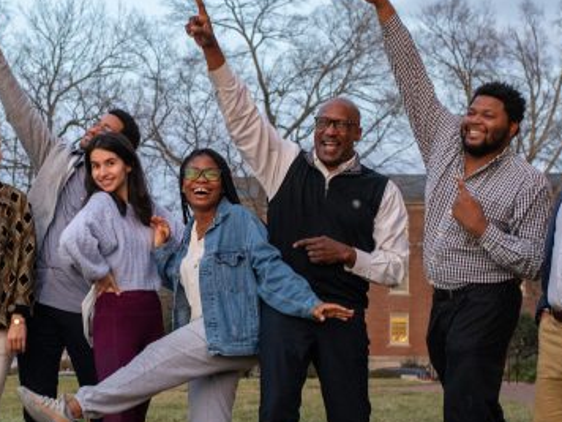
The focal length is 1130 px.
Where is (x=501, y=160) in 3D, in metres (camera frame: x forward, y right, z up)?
(5.28, 0.99, 0.23)

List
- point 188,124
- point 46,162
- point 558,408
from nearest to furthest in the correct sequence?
point 558,408, point 46,162, point 188,124

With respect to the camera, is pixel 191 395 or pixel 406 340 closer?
pixel 191 395

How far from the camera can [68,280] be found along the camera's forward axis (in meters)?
5.88

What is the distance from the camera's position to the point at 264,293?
5183 millimetres

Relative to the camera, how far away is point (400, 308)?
5170cm

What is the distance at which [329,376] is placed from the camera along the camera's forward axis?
17.0ft

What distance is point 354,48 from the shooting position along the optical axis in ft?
123

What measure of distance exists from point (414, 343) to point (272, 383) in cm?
4676

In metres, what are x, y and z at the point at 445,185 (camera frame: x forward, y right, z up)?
(5.27, 0.74, 0.11)

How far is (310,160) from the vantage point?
18.0ft

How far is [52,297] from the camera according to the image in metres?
5.85

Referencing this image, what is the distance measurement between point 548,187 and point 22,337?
258 centimetres

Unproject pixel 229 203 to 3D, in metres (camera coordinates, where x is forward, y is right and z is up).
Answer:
(5.59, -0.25, 0.04)

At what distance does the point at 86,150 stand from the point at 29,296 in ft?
2.75

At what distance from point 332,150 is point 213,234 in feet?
2.23

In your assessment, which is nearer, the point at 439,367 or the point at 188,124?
the point at 439,367

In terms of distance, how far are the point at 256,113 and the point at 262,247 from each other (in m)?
0.62

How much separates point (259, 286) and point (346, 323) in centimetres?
43

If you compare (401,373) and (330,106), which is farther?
(401,373)

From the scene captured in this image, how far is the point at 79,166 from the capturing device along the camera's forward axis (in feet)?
20.0

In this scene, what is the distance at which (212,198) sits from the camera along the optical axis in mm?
5489

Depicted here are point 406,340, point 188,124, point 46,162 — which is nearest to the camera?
point 46,162
